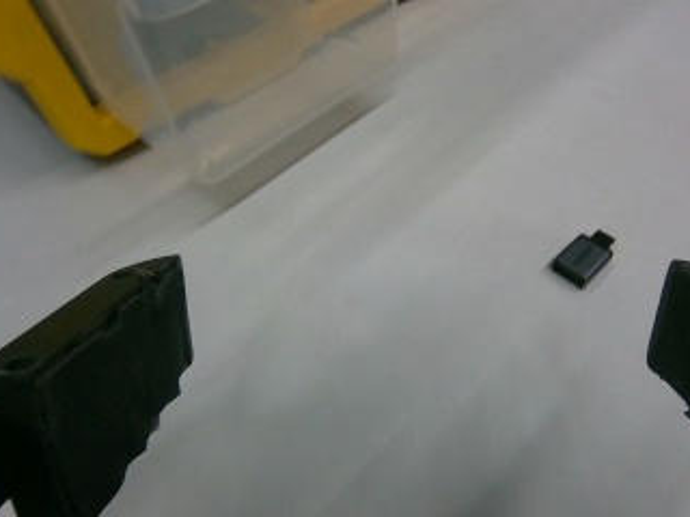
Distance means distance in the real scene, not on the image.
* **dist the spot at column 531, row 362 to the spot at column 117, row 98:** 186 millimetres
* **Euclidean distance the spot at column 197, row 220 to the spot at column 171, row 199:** 21 millimetres
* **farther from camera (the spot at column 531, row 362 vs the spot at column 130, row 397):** the spot at column 531, row 362
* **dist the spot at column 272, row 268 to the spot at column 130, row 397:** 114 millimetres
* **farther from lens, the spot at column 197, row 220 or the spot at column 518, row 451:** the spot at column 197, row 220
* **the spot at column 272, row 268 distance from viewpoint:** 186 millimetres
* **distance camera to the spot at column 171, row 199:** 216 millimetres
